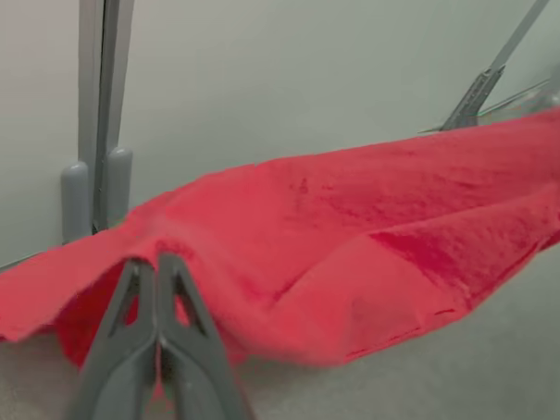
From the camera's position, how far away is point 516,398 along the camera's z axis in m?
0.380

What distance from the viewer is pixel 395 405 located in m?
0.330

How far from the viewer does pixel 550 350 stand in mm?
440

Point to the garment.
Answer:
[360,231]

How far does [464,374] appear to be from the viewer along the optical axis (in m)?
0.377

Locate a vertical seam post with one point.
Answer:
(106, 65)

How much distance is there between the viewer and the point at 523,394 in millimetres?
386

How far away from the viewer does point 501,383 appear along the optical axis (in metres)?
0.385

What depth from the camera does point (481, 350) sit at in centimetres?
40.4

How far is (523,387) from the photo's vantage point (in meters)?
0.392
